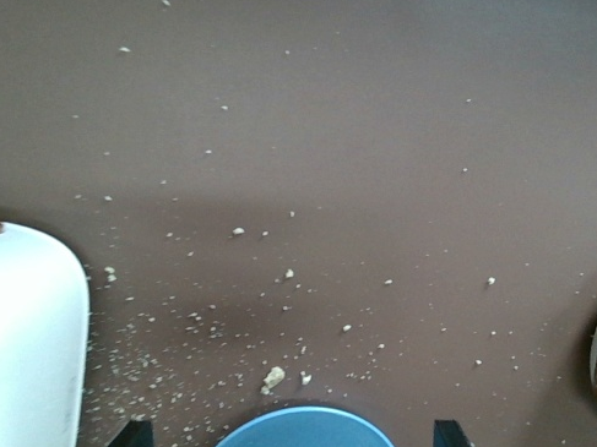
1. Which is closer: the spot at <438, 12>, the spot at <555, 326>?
The spot at <438, 12>
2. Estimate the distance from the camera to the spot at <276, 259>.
38.6 centimetres
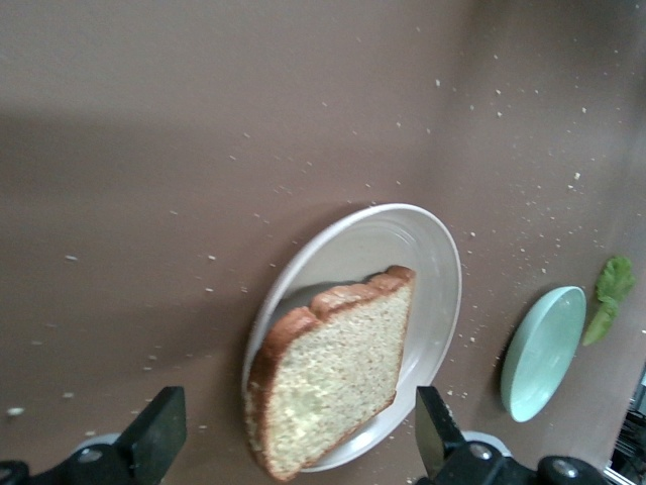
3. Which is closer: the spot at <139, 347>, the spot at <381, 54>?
The spot at <139, 347>
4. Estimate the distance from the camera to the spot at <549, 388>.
59.9 centimetres
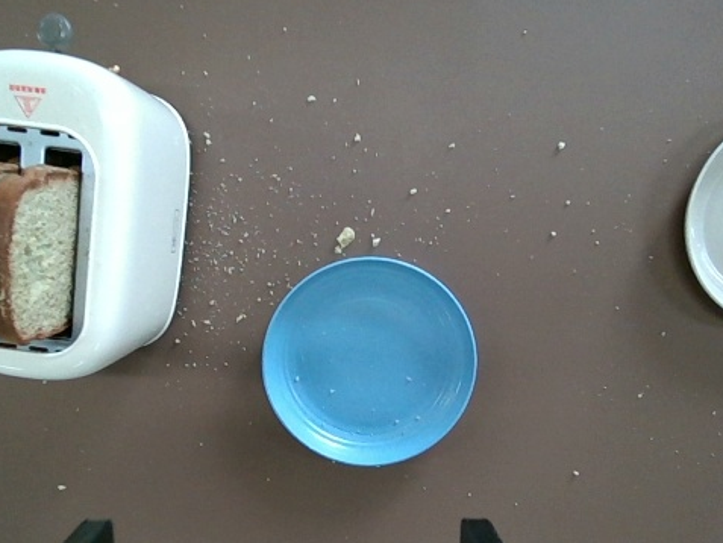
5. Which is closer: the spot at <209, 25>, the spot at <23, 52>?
The spot at <23, 52>
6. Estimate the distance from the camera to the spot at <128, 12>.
52.6 centimetres
